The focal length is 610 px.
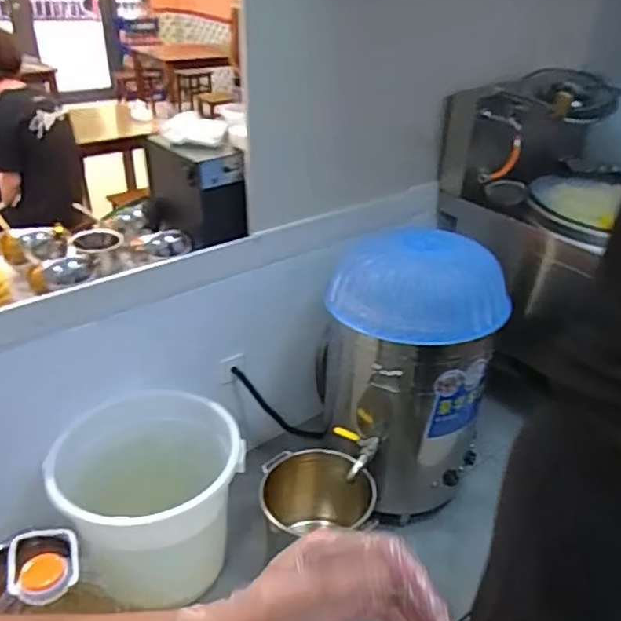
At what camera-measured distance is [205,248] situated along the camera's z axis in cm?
171.4

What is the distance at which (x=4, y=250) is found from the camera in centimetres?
177.8

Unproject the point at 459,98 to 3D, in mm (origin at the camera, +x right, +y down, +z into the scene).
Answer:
(514, -727, 2116)

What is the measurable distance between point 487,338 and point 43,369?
113.2 centimetres

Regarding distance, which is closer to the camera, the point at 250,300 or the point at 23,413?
the point at 23,413

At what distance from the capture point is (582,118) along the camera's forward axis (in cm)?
205.4

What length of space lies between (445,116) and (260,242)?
2.996 ft

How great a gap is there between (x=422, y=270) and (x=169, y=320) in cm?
70.2

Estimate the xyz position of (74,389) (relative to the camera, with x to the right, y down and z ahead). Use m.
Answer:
(-0.610, 0.206, 1.635)

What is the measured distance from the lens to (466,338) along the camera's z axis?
1545 millimetres

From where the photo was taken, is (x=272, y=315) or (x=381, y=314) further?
(x=272, y=315)

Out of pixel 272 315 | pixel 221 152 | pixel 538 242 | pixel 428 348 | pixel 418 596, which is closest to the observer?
pixel 418 596

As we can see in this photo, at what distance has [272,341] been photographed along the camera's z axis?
202.9 centimetres

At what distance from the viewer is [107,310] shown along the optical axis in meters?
1.610

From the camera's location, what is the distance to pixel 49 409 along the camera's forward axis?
1614 mm

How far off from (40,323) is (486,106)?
1549 millimetres

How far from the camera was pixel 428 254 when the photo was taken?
5.424 feet

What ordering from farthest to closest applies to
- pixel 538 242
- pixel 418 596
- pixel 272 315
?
pixel 538 242 → pixel 272 315 → pixel 418 596

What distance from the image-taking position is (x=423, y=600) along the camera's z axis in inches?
13.20

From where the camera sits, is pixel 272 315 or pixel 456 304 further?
pixel 272 315

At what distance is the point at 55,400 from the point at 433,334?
3.235 feet

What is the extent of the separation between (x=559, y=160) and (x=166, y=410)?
1.806 metres

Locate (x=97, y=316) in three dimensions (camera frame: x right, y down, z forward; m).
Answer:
(-0.537, 0.018, 1.600)
